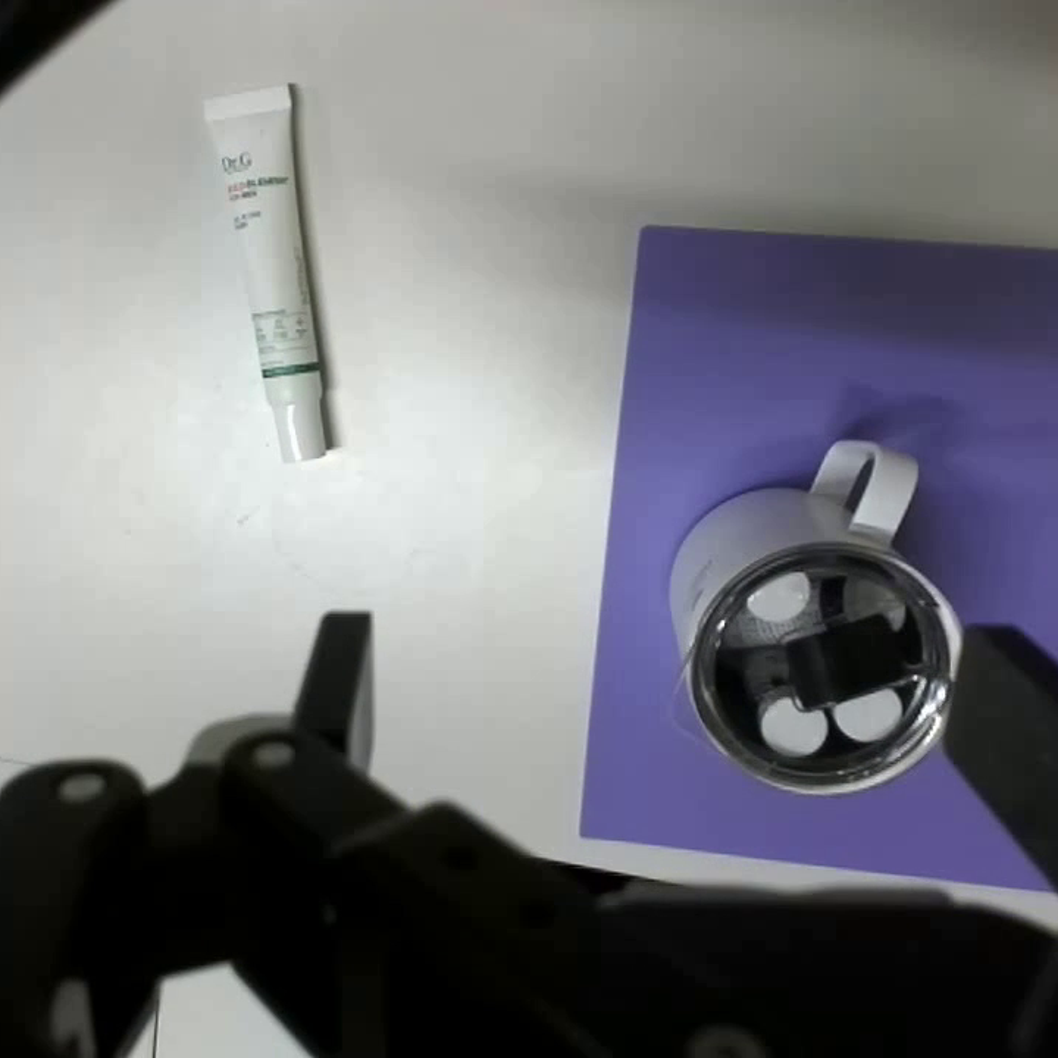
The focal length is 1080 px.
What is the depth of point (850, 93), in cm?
39.4
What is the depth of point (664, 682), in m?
0.451
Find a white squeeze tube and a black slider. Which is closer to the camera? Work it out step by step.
White squeeze tube: at (271, 274), depth ≈ 41.8 cm
Black slider: at (847, 663), depth ≈ 34.3 cm
Depths: 34.3 < 41.8
Answer: black slider
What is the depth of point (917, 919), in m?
0.094
